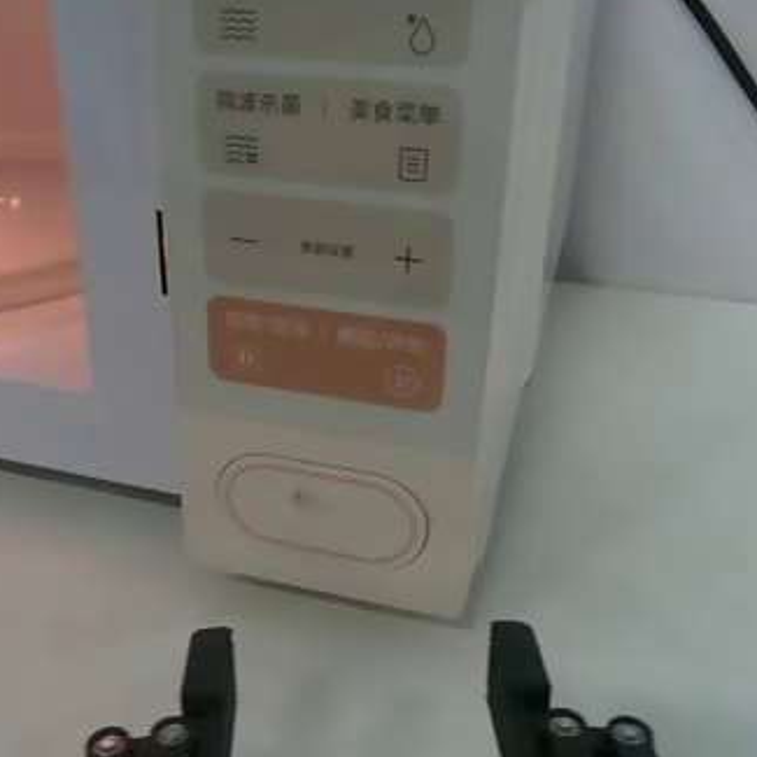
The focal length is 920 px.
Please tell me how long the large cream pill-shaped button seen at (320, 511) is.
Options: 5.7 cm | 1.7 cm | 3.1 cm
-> 5.7 cm
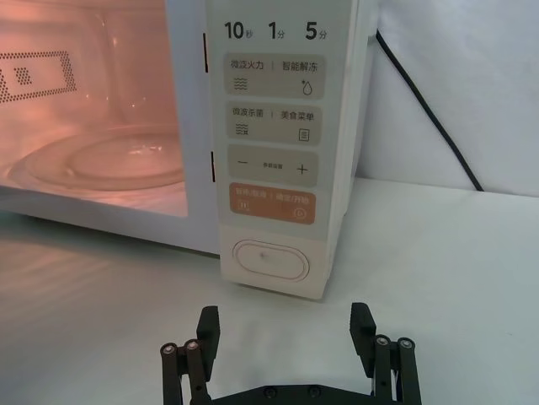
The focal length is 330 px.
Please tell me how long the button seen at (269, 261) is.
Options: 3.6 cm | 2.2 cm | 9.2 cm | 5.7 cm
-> 5.7 cm
